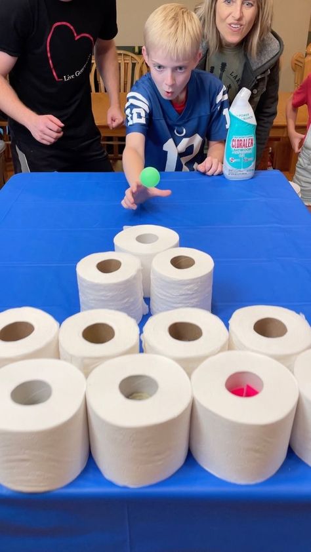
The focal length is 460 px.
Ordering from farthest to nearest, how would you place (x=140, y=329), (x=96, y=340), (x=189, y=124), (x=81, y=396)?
(x=189, y=124), (x=140, y=329), (x=96, y=340), (x=81, y=396)

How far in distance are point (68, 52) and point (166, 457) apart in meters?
1.51

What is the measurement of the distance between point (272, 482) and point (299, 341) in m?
0.19

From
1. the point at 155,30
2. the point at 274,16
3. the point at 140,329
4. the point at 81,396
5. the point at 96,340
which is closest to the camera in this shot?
the point at 81,396

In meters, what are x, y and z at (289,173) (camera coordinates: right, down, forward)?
(0.88, -0.68, 3.03)

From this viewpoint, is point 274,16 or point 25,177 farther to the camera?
point 274,16

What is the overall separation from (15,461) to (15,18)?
1410 mm

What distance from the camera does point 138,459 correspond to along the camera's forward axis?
55 cm

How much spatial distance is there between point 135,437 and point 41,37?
1.48 metres

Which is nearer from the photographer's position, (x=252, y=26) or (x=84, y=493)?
(x=84, y=493)

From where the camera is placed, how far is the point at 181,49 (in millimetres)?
1295

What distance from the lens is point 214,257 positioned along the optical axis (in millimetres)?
1090

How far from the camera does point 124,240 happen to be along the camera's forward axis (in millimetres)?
952

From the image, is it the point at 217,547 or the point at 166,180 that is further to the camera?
the point at 166,180

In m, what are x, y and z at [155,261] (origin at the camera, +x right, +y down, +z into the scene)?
(0.00, -0.03, 0.85)

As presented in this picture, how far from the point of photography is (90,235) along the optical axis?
118 centimetres

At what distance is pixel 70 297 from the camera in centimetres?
95

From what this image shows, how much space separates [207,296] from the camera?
85cm

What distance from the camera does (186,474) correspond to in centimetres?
58

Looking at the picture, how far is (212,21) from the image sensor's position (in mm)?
1593

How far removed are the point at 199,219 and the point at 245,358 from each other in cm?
70

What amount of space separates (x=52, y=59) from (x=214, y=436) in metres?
1.49

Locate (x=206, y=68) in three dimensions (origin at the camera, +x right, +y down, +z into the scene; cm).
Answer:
(19, -78, 173)
